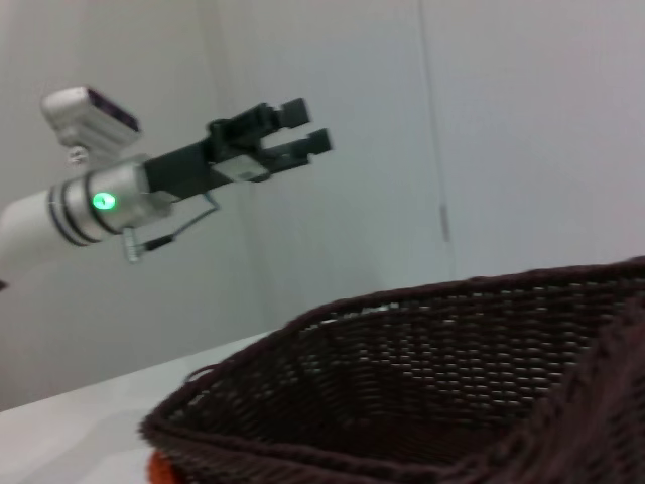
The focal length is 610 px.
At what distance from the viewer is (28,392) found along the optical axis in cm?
105.1

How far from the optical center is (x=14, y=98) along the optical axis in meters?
0.946

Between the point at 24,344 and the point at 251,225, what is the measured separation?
0.425 meters

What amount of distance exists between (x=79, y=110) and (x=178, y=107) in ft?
1.748

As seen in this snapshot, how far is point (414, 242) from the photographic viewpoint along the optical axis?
32.42 inches

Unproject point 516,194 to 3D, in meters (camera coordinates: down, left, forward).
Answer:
(-0.053, -0.202, 0.663)

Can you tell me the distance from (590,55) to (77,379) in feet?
3.080

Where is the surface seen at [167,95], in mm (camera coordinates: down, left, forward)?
(-246, 268, 1017)

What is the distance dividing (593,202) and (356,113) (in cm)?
34.1

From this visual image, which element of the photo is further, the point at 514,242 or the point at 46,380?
the point at 46,380

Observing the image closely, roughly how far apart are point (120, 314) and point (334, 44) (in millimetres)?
589

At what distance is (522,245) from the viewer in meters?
0.679

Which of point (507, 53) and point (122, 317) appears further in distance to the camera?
point (122, 317)

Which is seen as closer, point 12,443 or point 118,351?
point 12,443

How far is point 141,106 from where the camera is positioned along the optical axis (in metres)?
1.007

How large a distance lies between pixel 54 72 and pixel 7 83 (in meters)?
0.070

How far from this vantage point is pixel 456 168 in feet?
2.383

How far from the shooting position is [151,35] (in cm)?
98.9

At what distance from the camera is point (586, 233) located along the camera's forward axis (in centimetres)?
62.7

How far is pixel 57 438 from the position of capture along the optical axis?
0.650m

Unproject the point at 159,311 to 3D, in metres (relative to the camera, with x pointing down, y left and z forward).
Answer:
(0.120, 0.301, 1.088)
